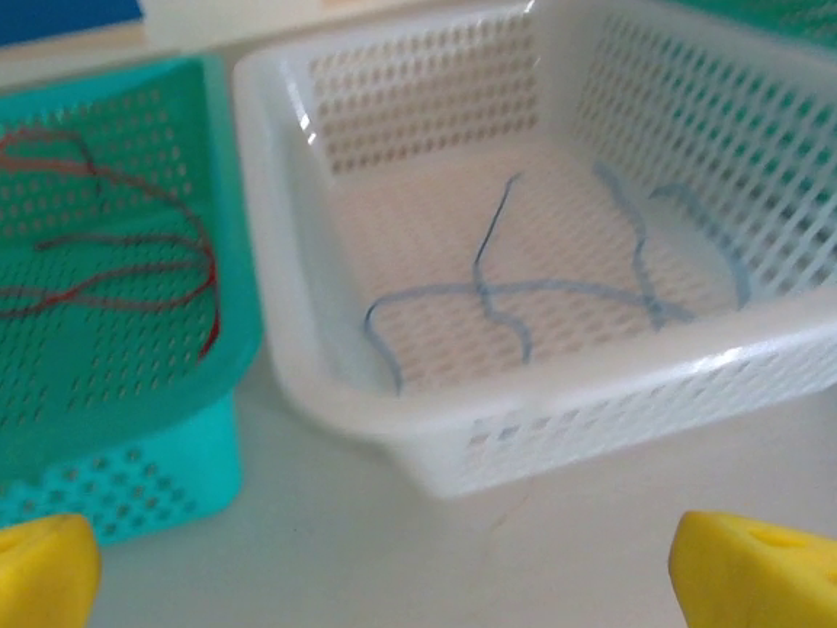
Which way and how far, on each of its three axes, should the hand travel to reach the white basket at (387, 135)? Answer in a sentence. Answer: The move is 0.006 m to the right, 0.018 m up and 0.379 m forward.
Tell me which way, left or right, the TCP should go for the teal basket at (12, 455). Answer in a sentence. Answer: The answer is left.
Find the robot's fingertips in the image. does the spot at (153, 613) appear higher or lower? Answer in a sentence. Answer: The spot at (153, 613) is lower in the image.
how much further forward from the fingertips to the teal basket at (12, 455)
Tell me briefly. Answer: Around 0.053 m to go.
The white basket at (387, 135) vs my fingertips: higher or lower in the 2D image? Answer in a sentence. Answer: The white basket at (387, 135) is higher in the 2D image.
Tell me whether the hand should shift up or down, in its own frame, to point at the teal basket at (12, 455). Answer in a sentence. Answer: In gripper coordinates, pointing straight at the teal basket at (12, 455) requires the gripper to move down.
